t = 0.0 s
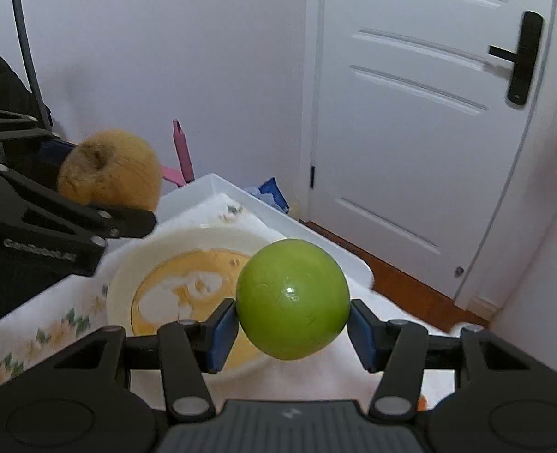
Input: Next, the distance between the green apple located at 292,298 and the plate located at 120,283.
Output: 11.1 in.
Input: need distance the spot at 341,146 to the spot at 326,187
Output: 8.8 in.
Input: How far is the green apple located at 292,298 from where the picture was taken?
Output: 4.7 in.
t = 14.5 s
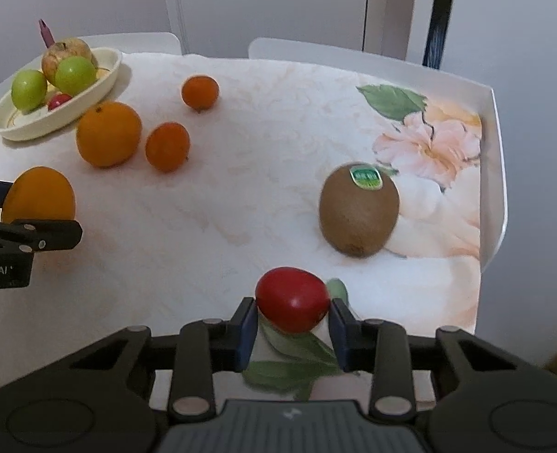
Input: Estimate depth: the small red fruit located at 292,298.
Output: 5.4 in.
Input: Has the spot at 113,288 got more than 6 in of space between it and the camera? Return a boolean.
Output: True
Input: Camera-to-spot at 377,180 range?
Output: 7.7 in.
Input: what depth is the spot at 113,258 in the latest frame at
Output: 8.3 in.
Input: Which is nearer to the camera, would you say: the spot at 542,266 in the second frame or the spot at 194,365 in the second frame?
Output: The spot at 194,365 in the second frame.
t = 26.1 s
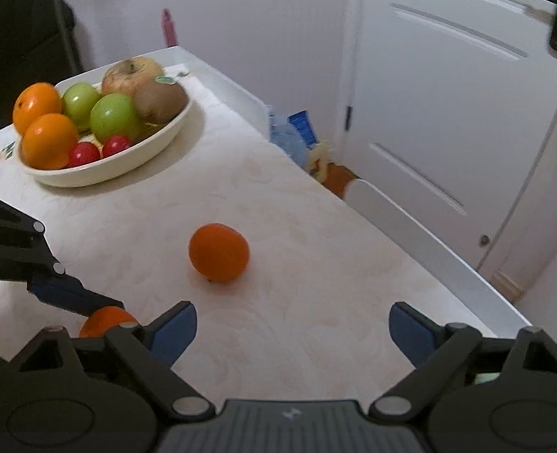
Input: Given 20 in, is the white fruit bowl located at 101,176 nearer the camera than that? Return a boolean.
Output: True
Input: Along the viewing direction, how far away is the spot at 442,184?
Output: 42.9 in.
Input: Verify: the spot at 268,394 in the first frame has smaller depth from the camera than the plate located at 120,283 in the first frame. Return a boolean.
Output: True
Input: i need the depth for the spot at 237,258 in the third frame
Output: 7.6 in.
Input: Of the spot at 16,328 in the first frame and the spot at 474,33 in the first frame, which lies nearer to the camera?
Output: The spot at 16,328 in the first frame.
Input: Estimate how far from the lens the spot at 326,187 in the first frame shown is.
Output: 57.8 in.
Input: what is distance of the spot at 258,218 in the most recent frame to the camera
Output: 9.6 in.
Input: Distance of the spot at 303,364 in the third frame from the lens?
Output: 6.7 in.
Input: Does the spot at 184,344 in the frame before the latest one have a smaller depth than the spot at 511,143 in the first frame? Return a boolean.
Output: True
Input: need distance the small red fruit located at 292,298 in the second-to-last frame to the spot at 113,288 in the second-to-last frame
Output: 4.9 in.
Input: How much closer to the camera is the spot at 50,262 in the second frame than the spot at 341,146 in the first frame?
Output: 42.9 in.
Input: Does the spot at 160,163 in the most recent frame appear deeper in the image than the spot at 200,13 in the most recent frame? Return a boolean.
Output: False
